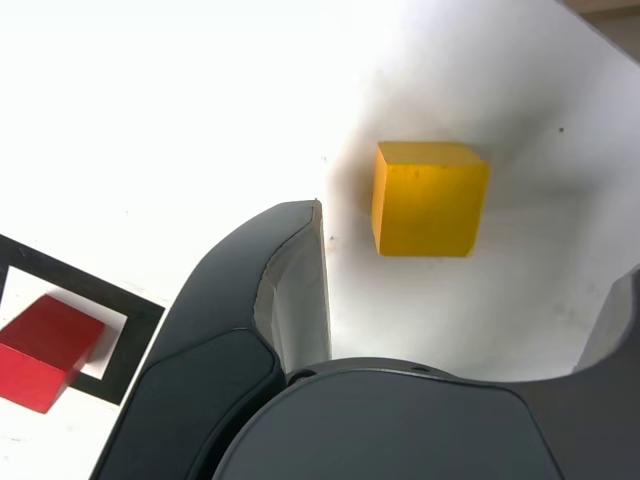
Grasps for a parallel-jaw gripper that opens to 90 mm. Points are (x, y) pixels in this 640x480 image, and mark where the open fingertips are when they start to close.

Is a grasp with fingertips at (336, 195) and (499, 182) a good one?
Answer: Yes

